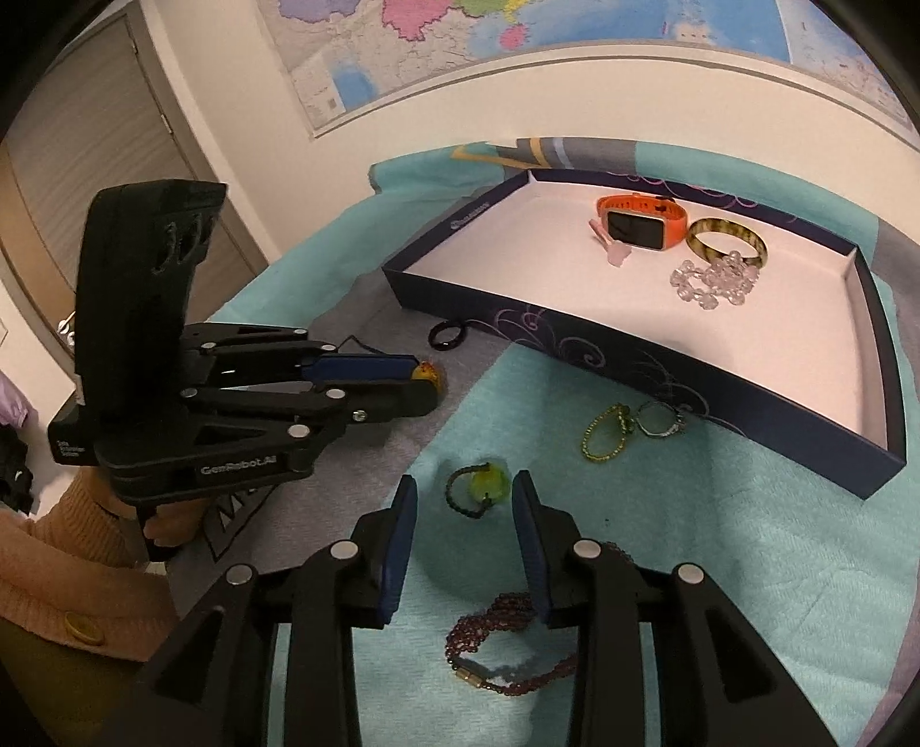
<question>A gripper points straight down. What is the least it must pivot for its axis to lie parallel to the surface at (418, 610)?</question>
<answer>90 degrees</answer>
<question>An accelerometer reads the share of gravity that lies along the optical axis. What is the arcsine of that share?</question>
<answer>45 degrees</answer>
